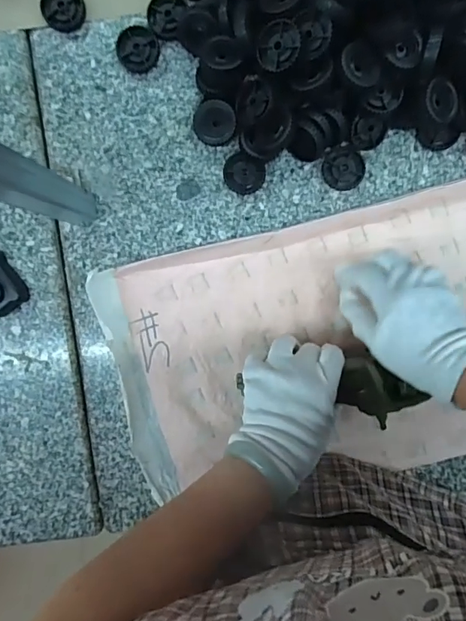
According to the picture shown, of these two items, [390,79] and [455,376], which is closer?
[455,376]

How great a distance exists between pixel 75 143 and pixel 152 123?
3.41 inches

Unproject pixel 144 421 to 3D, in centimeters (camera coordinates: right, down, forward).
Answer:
(-9.8, 12.3, 51.1)

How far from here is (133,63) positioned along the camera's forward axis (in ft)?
1.595

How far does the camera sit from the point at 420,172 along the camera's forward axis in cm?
49.5

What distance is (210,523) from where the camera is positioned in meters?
0.340

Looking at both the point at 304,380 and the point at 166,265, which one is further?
the point at 166,265

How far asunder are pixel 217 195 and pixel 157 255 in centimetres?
9.2

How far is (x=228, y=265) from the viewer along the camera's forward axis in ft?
1.649

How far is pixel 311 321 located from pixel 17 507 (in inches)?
15.56

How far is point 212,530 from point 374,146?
401 millimetres

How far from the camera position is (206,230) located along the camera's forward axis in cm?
50.3

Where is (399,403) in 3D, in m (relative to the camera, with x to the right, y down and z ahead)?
(0.156, 0.088, 0.433)

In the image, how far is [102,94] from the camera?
49.8cm

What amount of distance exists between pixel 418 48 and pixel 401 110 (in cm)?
5.8

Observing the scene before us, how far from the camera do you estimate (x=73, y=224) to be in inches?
19.93

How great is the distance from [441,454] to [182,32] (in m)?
0.529

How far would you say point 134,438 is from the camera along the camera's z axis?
505 mm

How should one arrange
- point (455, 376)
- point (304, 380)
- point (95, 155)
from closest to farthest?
point (455, 376)
point (304, 380)
point (95, 155)

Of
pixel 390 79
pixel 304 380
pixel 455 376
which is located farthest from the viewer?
pixel 390 79

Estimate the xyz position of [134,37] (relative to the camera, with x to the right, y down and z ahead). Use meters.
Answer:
(-0.103, -0.286, 0.482)

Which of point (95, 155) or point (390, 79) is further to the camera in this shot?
point (95, 155)

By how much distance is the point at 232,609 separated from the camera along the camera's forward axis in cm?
20.9
